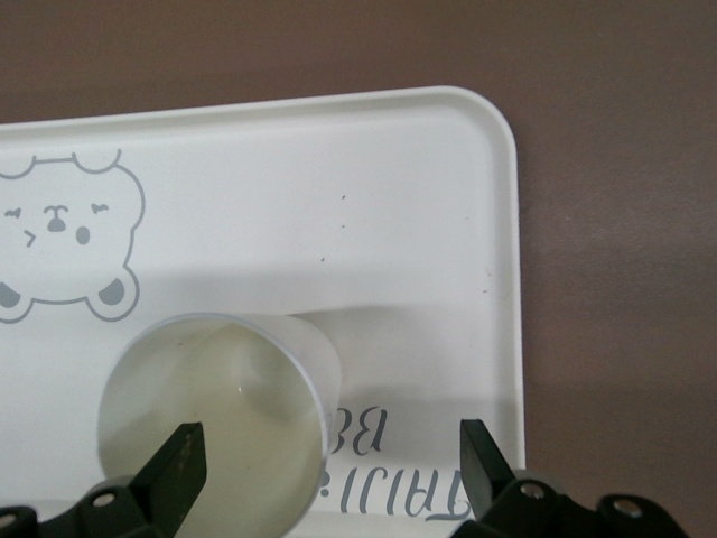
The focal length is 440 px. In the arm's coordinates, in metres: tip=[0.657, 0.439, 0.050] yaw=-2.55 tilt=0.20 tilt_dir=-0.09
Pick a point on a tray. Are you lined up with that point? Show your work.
Tray: pixel (337, 202)
Spot straight below the gripper: (332, 428)
Gap right in the image ≈ -0.007 m
Gap up in the image ≈ 0.094 m
Image right, in the arm's axes = (cos(yaw), sin(yaw)) = (cos(-2.55), sin(-2.55)) = (-0.830, -0.558)
Image up, in the arm's axes = (-sin(yaw), cos(yaw)) = (0.558, -0.830)
Move = gap right * image right + gap up * image up = -0.007 * (-0.830, -0.558) + 0.094 * (0.558, -0.830) = (0.058, -0.074) m
Goal = tip + move = (0.657, 0.439) + (0.058, -0.074) = (0.715, 0.365) m
Distance to move = sqrt(0.058^2 + (-0.074)^2) = 0.094 m
Lined up (within 0.02 m)? 0.094 >= 0.02, so no
